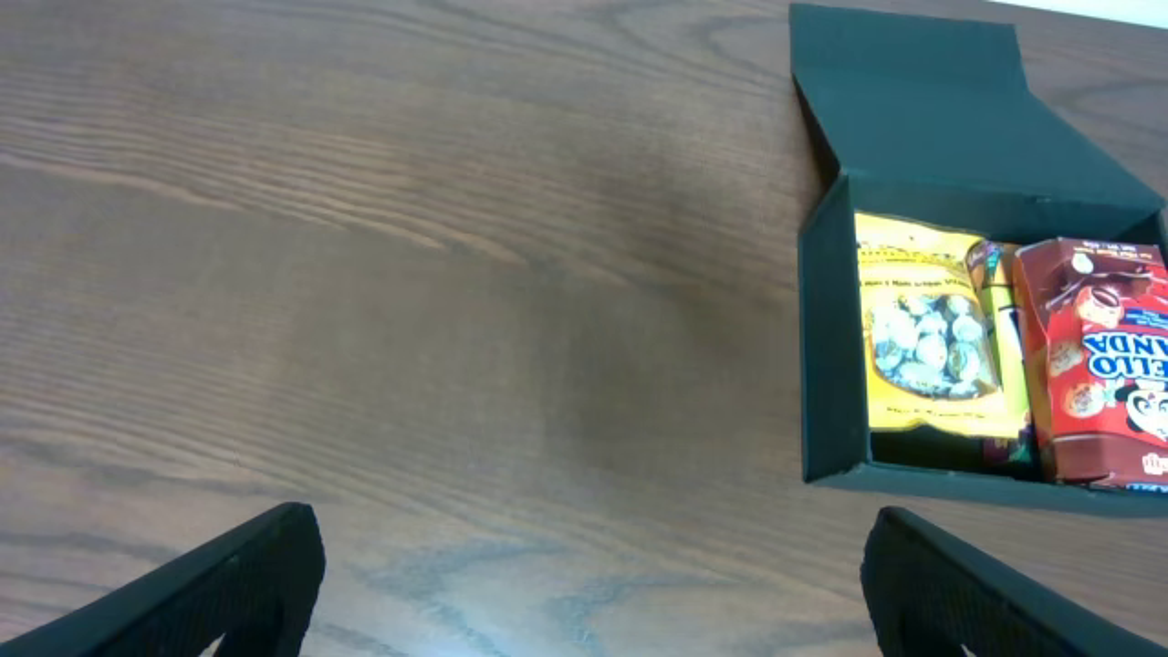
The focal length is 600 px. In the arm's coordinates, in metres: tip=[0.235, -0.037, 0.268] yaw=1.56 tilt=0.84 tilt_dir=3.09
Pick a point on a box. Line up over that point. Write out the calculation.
Box: pixel (946, 152)
Going straight down, the gripper lands at: (565, 561)
Offset right in the image ≈ 0.251 m
Offset up in the image ≈ 0.258 m
Image right, in the arm's axes = (cos(yaw), sin(yaw)) = (cos(1.56), sin(1.56)) = (0.011, 1.000)
Image up, in the arm's axes = (-sin(yaw), cos(yaw)) = (-1.000, 0.011)
Move = offset right × image right + offset up × image up = 0.251 × (0.011, 1.000) + 0.258 × (-1.000, 0.011) = (-0.255, 0.254) m
Target = tip + move = (0.235, -0.037) + (-0.255, 0.254) = (-0.020, 0.217) m
Distance to move = √((-0.255)² + 0.254²) = 0.360 m
Lined up before the move (within 0.02 m)? 0.360 ≥ 0.02, so no
